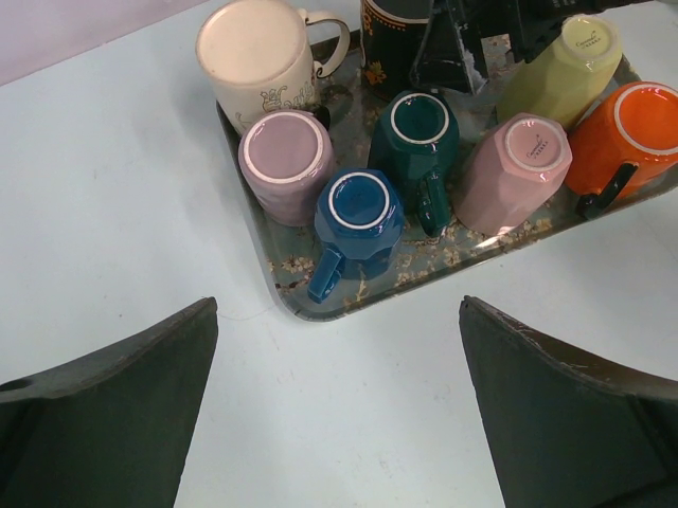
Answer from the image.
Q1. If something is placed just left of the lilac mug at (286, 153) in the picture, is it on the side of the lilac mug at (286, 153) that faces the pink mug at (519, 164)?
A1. no

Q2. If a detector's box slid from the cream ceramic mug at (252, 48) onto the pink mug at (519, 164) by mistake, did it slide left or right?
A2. right

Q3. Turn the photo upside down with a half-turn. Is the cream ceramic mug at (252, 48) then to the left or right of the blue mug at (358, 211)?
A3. right

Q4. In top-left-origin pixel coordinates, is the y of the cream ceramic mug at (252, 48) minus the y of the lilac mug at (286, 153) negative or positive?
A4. negative

